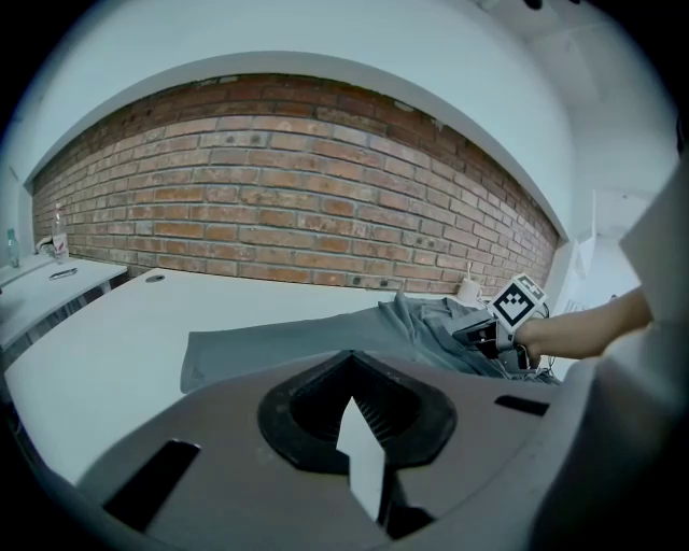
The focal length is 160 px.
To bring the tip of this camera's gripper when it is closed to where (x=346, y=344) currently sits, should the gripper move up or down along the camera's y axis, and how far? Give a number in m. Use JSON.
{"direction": "down", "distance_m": 0.079}

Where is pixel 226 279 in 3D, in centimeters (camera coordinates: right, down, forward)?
(-39.1, 2.0, 45.0)

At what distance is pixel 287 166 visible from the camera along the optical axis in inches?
16.26

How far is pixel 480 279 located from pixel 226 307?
3.510 feet

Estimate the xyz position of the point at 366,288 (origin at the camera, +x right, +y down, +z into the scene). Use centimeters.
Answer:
(6.8, 5.9, 59.1)

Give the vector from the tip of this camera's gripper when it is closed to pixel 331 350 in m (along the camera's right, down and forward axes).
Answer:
(-0.038, 0.081, 0.153)

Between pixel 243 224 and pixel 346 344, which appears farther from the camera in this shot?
pixel 243 224

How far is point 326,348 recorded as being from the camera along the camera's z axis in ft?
0.873

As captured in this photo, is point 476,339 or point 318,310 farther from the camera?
point 318,310

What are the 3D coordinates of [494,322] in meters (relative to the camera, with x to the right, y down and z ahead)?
(0.284, 0.096, 0.244)

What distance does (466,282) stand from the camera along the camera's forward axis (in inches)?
24.86

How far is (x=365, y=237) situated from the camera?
1.742ft

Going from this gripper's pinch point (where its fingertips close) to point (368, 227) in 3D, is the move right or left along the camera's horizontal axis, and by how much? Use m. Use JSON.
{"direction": "right", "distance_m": 0.060}

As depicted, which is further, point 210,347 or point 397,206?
point 397,206

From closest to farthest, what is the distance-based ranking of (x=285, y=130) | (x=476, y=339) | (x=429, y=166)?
(x=476, y=339)
(x=285, y=130)
(x=429, y=166)

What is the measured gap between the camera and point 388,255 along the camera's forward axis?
56.9 cm

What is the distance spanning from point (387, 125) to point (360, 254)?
457 mm

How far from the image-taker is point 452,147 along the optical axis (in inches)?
18.98

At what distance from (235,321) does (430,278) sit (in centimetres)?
68.3

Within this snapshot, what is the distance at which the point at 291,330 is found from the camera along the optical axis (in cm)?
29.3

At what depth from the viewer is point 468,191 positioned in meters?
0.555

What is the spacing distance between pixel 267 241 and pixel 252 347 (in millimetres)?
336

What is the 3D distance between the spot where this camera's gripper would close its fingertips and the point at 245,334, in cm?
25.0

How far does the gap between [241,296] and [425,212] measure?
0.658m

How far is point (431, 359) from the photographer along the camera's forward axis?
10.54 inches

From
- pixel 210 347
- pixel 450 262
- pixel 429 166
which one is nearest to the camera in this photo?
pixel 210 347

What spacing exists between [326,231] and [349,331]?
316 millimetres
